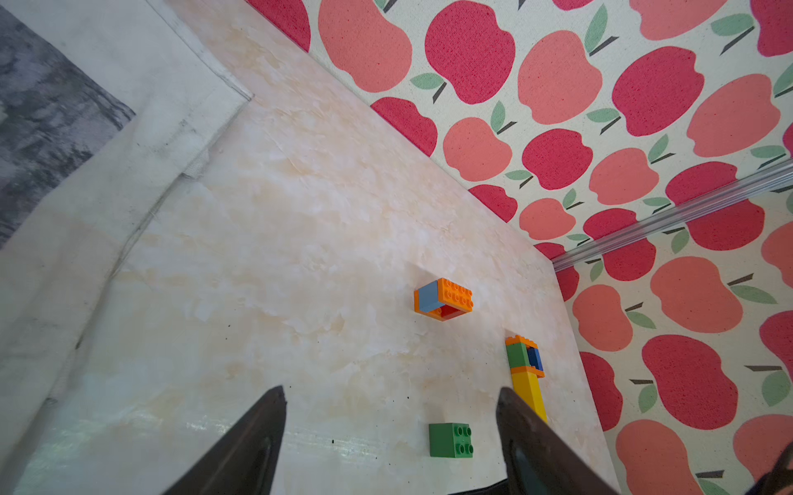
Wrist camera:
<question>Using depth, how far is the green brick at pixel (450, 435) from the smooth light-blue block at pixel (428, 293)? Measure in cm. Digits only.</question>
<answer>16.5</answer>
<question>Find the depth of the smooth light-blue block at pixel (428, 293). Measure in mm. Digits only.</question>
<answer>406</answer>
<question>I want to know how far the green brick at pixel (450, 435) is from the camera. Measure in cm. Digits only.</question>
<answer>32.3</answer>
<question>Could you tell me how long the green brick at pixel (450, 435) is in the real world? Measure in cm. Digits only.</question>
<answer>4.8</answer>
